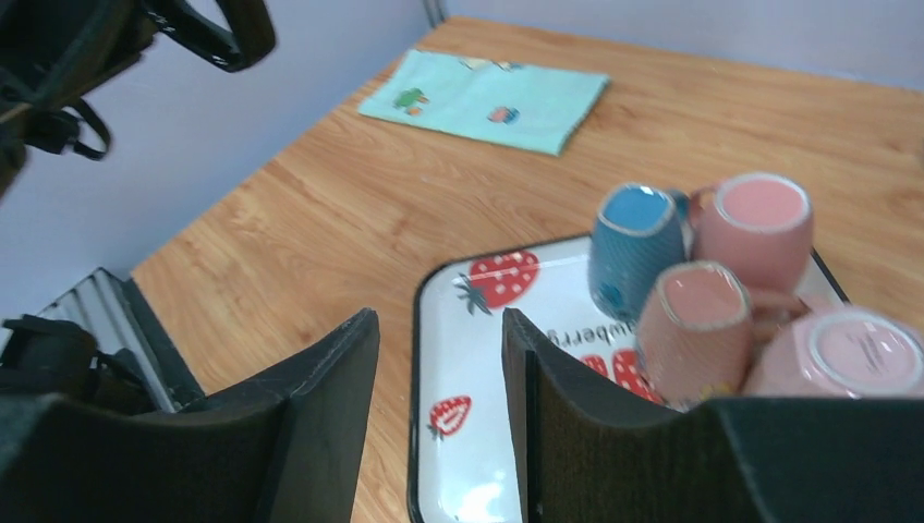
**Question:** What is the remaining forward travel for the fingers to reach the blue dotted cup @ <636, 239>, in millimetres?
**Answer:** 148 millimetres

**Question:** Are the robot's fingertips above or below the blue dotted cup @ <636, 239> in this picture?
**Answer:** below

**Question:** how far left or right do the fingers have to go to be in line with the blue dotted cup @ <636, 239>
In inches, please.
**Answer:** 5.3 inches right

